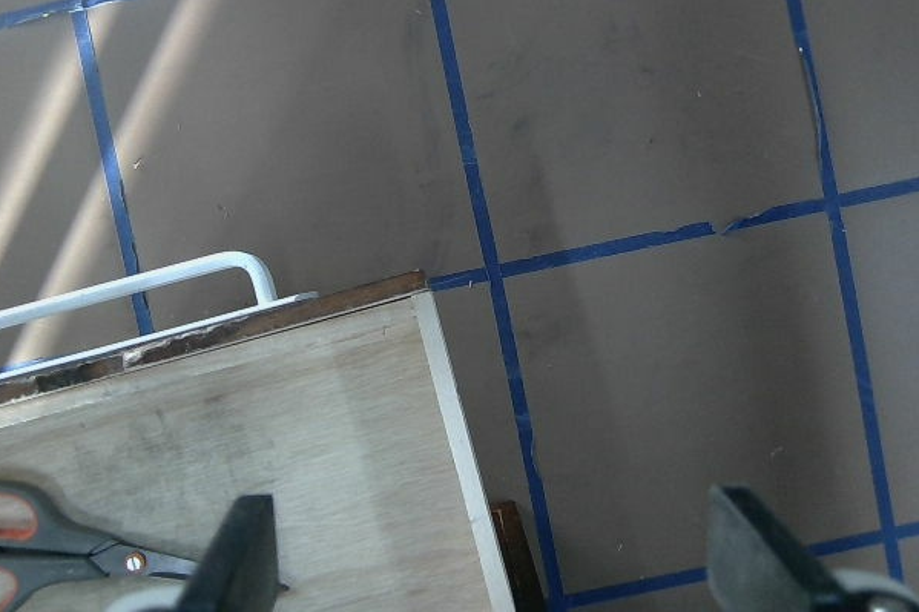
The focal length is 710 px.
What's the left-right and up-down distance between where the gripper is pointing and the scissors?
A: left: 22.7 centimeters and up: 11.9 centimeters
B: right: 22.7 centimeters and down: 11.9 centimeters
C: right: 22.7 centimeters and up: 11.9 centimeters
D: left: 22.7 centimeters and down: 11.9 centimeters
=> D
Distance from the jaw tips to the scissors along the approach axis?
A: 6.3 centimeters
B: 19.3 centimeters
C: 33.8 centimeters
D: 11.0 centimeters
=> B
